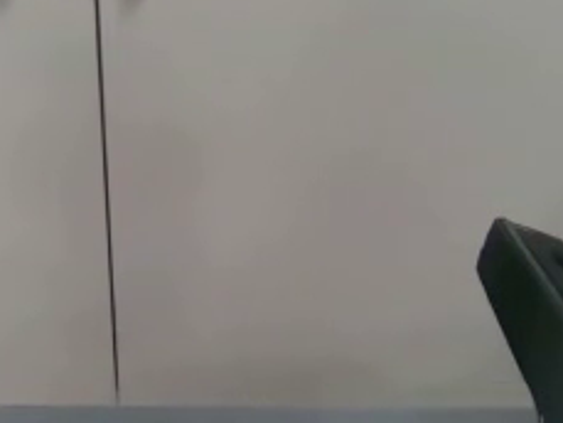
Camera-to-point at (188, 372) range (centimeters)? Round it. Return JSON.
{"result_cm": 72}

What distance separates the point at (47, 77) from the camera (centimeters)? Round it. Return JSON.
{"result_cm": 53}

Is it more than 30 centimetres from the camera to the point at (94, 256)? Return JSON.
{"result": true}

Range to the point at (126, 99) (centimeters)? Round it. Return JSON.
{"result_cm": 54}

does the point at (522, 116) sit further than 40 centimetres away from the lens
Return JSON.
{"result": true}

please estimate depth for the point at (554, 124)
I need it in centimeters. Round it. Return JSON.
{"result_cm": 61}

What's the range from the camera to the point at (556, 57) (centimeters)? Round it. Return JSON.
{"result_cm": 58}

